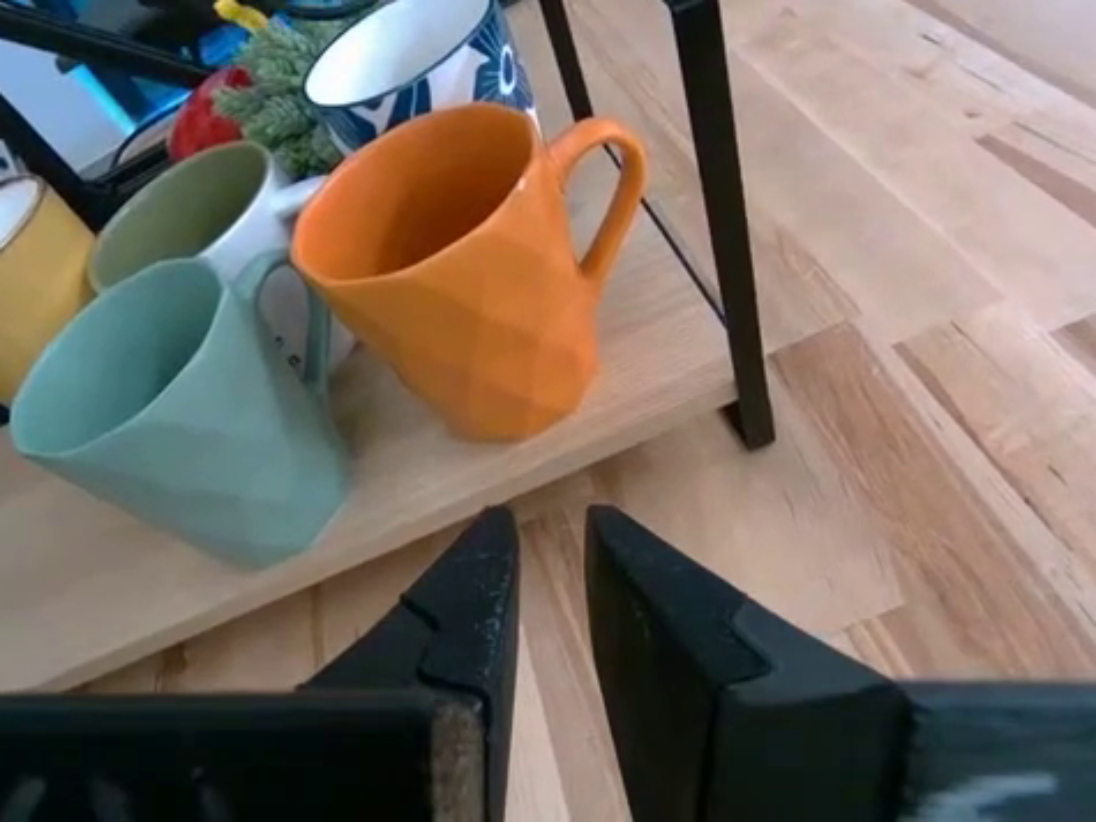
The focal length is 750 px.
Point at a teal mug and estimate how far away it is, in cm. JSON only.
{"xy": [164, 414], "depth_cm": 22.6}
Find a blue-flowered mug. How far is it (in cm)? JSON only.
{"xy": [374, 68], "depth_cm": 31.2}
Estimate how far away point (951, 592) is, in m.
0.237
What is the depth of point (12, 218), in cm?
33.5
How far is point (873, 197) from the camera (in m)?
0.350
